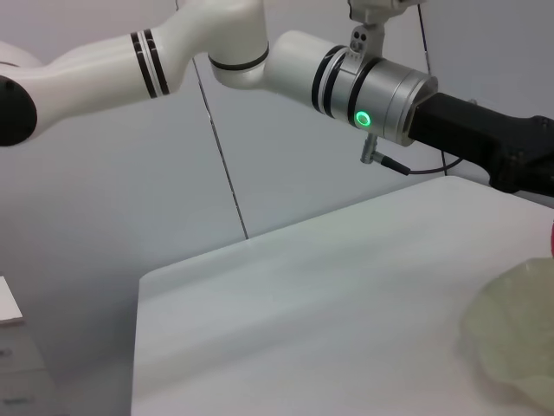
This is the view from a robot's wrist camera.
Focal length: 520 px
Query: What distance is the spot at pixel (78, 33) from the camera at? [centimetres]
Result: 76.4
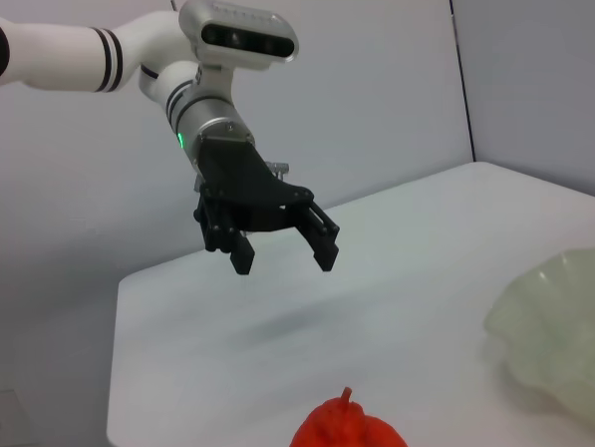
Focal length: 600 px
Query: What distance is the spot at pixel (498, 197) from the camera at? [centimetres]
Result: 82.4
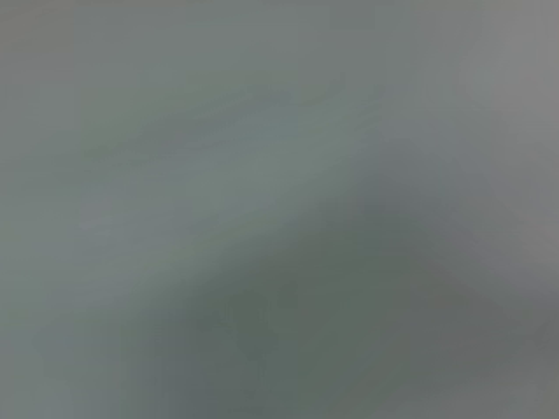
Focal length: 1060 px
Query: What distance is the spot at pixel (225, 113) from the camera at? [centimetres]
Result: 21.2
